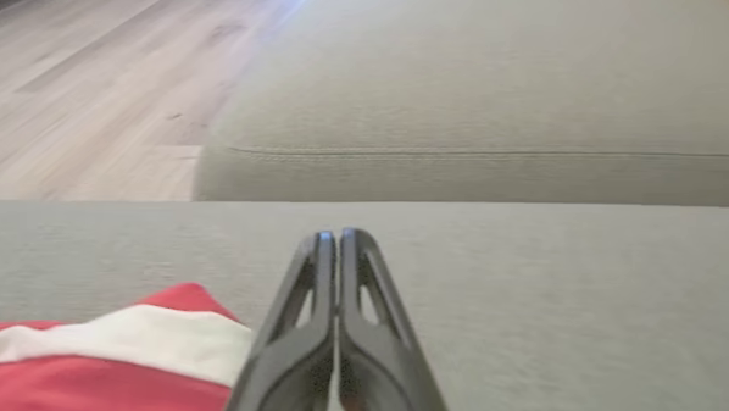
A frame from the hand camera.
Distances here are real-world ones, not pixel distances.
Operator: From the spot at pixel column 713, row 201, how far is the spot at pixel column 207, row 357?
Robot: 392 mm
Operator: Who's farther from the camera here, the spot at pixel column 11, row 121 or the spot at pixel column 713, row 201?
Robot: the spot at pixel column 11, row 121
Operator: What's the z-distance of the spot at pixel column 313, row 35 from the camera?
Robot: 653 mm
